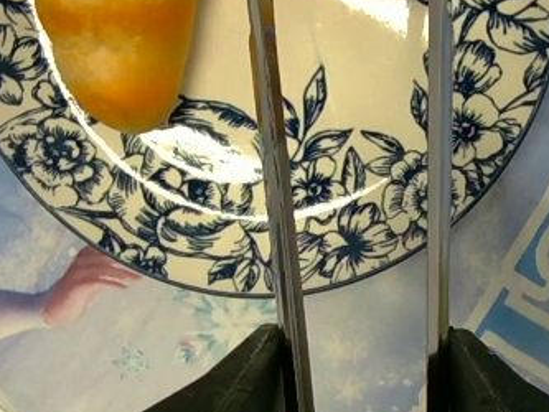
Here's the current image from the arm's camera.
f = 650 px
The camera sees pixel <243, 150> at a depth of 25 cm.
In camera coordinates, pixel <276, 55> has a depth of 25 cm.
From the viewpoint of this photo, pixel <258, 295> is 25 cm away.
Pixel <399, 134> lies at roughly 24 cm from the camera.
